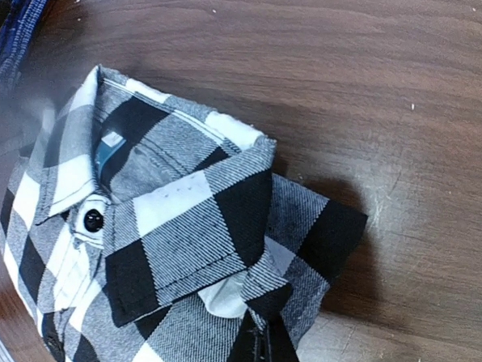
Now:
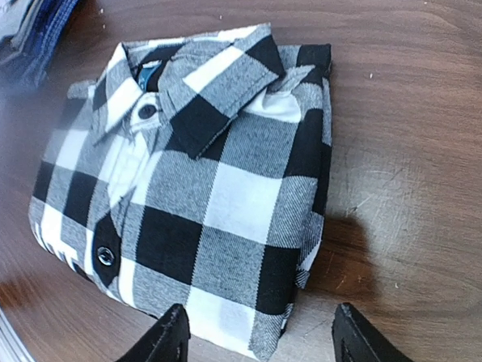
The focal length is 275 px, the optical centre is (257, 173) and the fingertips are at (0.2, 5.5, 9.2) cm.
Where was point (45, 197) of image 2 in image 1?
[6, 232]
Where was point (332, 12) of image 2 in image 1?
[361, 12]
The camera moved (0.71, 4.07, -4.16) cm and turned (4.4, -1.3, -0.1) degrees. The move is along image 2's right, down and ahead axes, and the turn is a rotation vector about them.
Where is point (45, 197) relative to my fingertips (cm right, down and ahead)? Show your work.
In image 1: (6, 232)
Lens distortion: too large to triangulate
Depth by eye ≈ 19.5 cm
Right of the camera ≈ -19.0 cm
Down from the camera ≈ 2.1 cm
From the fingertips = (right, down, depth) - fingertips = (-19.0, 2.1, 19.5) - (0.2, 5.5, 9.2) = (-19.2, -3.4, 10.3) cm
Between the fingers? no
